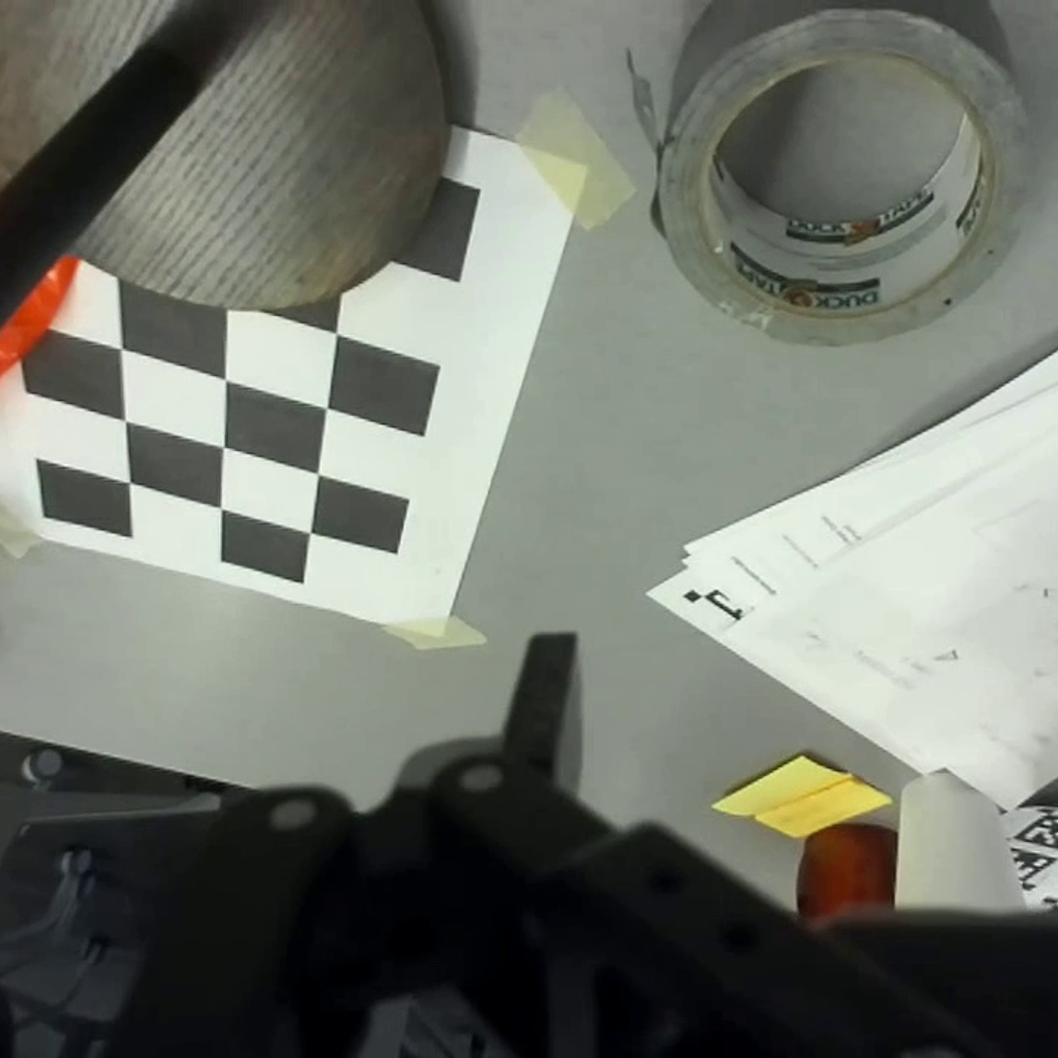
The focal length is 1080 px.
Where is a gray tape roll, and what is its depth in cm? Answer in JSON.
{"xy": [832, 284], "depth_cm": 33.3}
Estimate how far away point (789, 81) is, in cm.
32.1
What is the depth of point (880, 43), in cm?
26.2
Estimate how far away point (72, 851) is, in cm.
245.7
